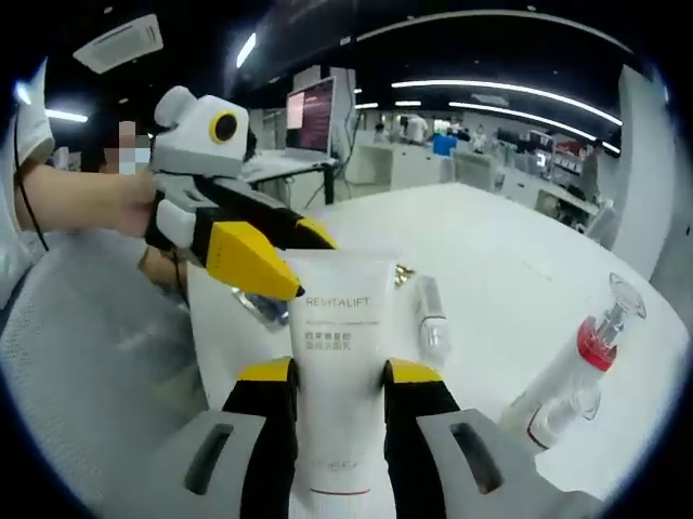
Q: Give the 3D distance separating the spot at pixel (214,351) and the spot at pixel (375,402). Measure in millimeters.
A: 218 millimeters
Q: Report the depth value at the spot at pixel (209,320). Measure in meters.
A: 0.274 meters
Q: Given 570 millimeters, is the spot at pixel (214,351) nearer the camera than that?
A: Yes
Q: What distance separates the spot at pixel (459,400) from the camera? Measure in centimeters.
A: 17.6 centimeters
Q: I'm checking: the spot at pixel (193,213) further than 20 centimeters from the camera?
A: No
